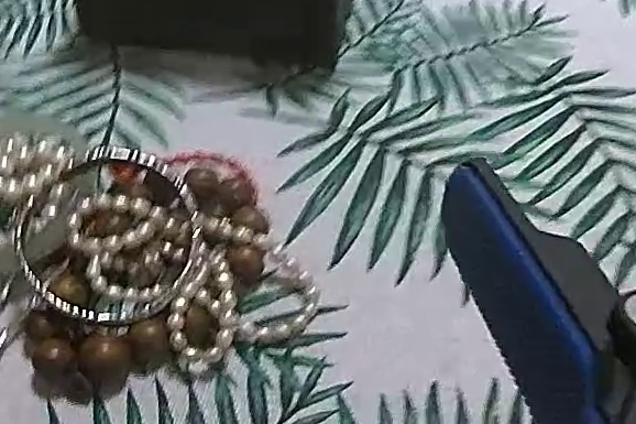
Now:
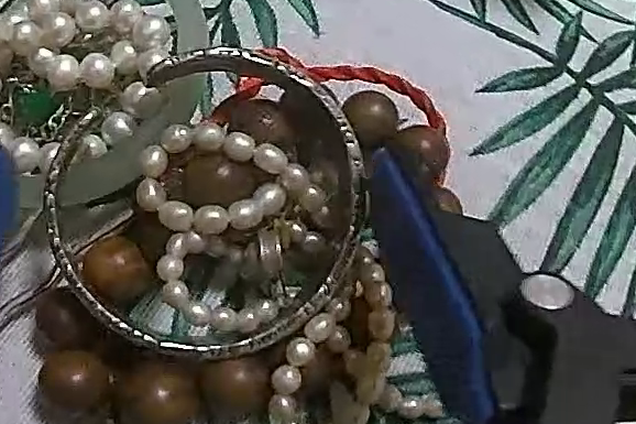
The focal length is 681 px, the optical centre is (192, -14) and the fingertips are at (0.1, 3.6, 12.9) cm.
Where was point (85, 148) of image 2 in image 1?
[32, 227]
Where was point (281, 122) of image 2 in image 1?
[143, 189]
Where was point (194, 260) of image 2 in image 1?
[111, 275]
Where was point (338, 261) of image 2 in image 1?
[190, 253]
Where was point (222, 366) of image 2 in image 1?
[138, 326]
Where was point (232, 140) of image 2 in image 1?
[116, 201]
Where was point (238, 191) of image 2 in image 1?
[125, 229]
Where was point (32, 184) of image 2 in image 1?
[6, 256]
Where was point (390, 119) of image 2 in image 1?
[213, 178]
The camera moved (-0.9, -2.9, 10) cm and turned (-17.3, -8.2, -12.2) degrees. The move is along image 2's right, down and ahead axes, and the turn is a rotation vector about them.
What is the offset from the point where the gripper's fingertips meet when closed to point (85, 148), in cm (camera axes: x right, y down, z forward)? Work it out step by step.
Same point in image 1: (32, 227)
Lens distortion: too large to triangulate
Depth ~ 13.6 cm
Right of the camera = (x - centre x) * depth / focal length = (85 - 192) * 13.6 / 681 = -2.1 cm
Down from the camera = (y - centre y) * depth / focal length = (148 - (-14)) * 13.6 / 681 = 3.2 cm
Offset = (right, down, depth) - fingertips = (-2.1, 3.2, 13.6) - (0.1, 3.6, 12.9) = (-2.2, -0.4, 0.7) cm
Would closing now pinch that exact spot? maybe
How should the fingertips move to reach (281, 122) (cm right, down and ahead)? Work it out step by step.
Same point in image 1: (143, 189)
Lens distortion: small
With the camera's turn undone = (143, 189) rotated by (17.3, 8.2, 12.2) degrees = (222, -25)
Shift in y = -25 - 122 = -147 px
Pixels from centre = -25 - (-14) = -11 px
Depth = (focal length * move down - pixels from centre * move ahead) / shift = (681 * (-2.9) - (-11) * 10) / (-147) = (-1974.9 - (-110)) / (-147) = -1864.9 / (-147) = 12.7 cm
Right of the camera = (x - centre x) * depth / focal length = (281 - 192) * 12.7 / 681 = 1.7 cm
Down from the camera = (y - centre y) * depth / focal length = (122 - (-14)) * 12.7 / 681 = 2.5 cm
Offset = (right, down, depth) - fingertips = (1.7, 2.5, 12.7) - (0.1, 3.6, 12.9) = (1.6, -1.1, -0.2) cm
Would closing now pinch that exact spot? maybe
